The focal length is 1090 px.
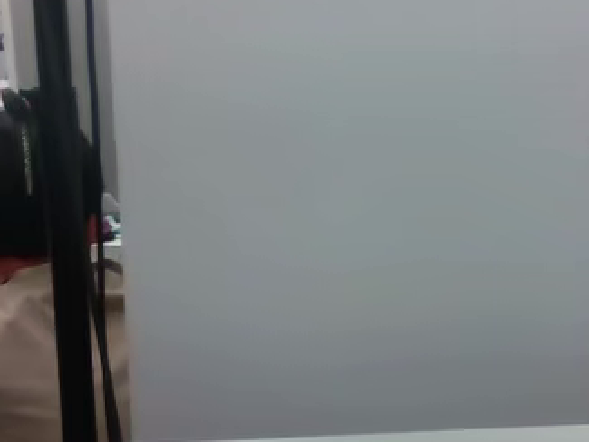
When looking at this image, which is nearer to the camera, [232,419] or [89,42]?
[232,419]

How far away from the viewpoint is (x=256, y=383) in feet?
2.99

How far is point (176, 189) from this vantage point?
88.2 cm

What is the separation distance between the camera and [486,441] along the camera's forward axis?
0.78 m

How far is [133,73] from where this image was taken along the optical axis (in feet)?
2.84

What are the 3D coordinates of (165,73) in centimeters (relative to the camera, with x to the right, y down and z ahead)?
(-10.0, -11.5, 86.3)

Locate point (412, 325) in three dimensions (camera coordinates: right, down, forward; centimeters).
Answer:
(9.6, 8.6, 89.3)

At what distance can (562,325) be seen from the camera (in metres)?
0.89

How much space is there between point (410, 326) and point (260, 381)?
0.435 ft

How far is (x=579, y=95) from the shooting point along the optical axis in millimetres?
839

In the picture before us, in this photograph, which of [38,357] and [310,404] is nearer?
[310,404]

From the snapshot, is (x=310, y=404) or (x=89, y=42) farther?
(x=89, y=42)

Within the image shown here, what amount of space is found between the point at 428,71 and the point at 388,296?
0.18 metres

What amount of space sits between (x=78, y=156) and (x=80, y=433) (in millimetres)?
293

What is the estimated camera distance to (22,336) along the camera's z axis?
128.0cm

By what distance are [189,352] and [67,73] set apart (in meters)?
0.35

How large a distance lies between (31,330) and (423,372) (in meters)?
0.56

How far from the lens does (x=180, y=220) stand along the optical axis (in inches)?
34.92

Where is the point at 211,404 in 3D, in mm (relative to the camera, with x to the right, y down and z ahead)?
(-69, 153, 918)

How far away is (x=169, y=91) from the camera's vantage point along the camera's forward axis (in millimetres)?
866

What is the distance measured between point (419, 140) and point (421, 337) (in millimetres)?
164
